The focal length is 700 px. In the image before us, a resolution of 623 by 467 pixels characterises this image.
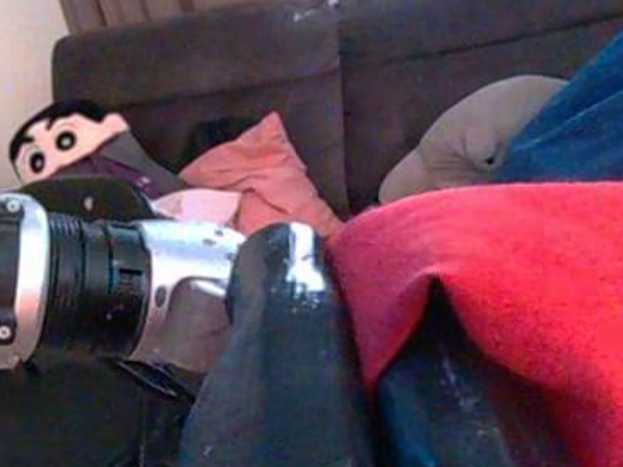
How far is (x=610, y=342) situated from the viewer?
0.066 meters

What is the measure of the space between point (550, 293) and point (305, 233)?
2.9 centimetres

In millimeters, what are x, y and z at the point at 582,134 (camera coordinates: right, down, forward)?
(401, -148, 1060)

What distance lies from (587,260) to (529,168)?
1.129 metres

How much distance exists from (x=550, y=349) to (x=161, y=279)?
0.232m

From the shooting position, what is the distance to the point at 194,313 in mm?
282

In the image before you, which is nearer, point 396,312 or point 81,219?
point 396,312

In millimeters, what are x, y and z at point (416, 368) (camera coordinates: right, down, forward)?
(9, 12, 62)

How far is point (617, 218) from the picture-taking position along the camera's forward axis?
8.2 cm

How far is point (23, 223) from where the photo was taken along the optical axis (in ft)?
0.865

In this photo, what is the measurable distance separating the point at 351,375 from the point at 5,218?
23.5 cm

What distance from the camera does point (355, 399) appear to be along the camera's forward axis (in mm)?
59

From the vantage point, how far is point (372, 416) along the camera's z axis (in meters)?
0.060

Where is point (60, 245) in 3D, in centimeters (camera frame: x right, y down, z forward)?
(-9.9, 0.4, 26.9)

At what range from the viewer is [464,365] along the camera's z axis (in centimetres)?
6.2

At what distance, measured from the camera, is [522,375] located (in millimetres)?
65

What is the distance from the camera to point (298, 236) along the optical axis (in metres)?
0.082

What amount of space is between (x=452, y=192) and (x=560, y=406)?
2.9 cm
